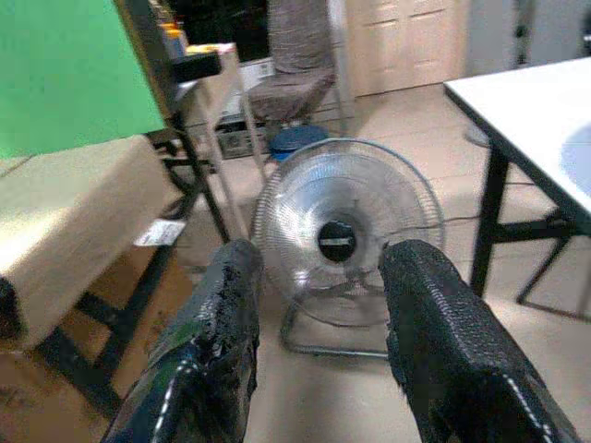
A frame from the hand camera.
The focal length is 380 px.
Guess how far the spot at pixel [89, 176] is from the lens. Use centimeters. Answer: In this image, the depth of the spot at pixel [89, 176] is roughly 53.1 centimeters.
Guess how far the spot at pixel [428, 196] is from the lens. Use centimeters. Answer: In this image, the depth of the spot at pixel [428, 196] is roughly 80.3 centimeters.
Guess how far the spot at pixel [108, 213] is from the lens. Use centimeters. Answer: In this image, the depth of the spot at pixel [108, 213] is roughly 52.9 centimeters.
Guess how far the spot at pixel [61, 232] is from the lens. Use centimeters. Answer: In this image, the depth of the spot at pixel [61, 232] is roughly 45.5 centimeters.
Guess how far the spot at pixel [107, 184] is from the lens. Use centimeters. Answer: In this image, the depth of the spot at pixel [107, 184] is roughly 52.7 centimeters.
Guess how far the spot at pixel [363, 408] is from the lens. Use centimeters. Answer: In this image, the depth of the spot at pixel [363, 408] is roughly 84.9 centimeters.
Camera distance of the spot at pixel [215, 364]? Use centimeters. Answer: The distance from the camera to the spot at pixel [215, 364] is 6.1 centimeters.
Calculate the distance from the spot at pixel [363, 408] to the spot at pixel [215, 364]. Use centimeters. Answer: The spot at pixel [363, 408] and the spot at pixel [215, 364] sit about 90.4 centimeters from each other.
